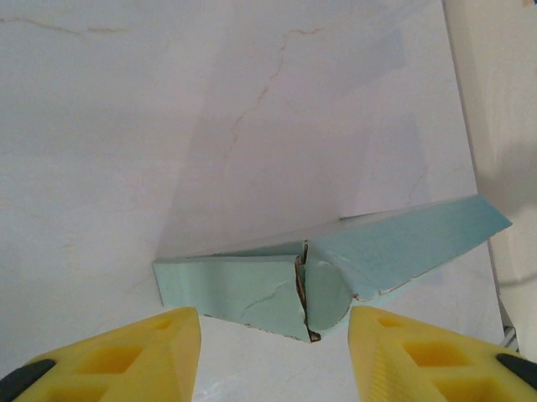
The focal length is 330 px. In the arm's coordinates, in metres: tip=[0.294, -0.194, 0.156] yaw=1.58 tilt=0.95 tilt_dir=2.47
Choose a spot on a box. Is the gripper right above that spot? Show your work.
Box: at (243, 285)
Spot straight below the gripper: (120, 300)
Gap right in the picture ≈ 0.019 m
Gap up in the picture ≈ 0.010 m
Picture right, in the arm's axes = (cos(yaw), sin(yaw)) = (cos(1.58), sin(1.58)) = (-0.009, 1.000)
Picture up, in the arm's axes = (-sin(yaw), cos(yaw)) = (-1.000, -0.009)
Move = gap right × picture right + gap up × picture up = 0.019 × (-0.009, 1.000) + 0.010 × (-1.000, -0.009) = (-0.010, 0.019) m
Goal = tip + move = (0.294, -0.194) + (-0.010, 0.019) = (0.284, -0.175) m
Length of the move = √((-0.010)² + 0.019²) = 0.021 m
Lined up (within 0.02 m)? 0.021 ≥ 0.02, so no
